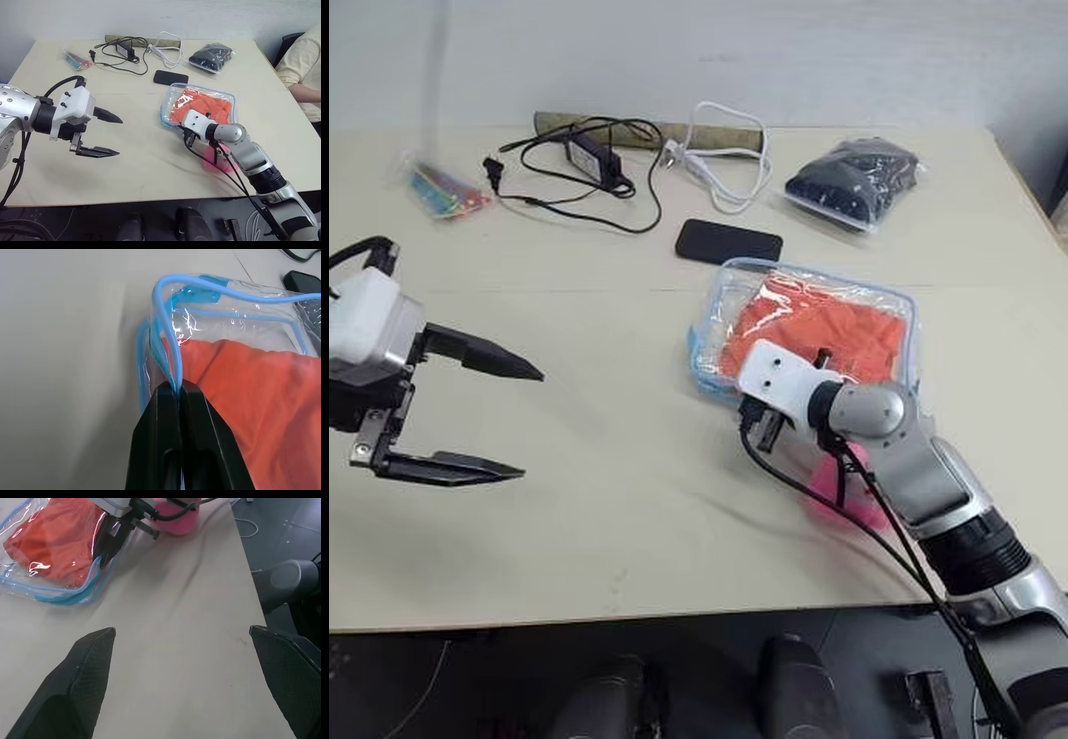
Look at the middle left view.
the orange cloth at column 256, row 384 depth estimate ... 12 cm
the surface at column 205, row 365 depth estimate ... 12 cm
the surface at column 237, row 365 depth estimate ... 12 cm
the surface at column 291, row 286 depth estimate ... 27 cm
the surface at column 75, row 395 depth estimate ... 11 cm
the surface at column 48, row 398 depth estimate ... 10 cm
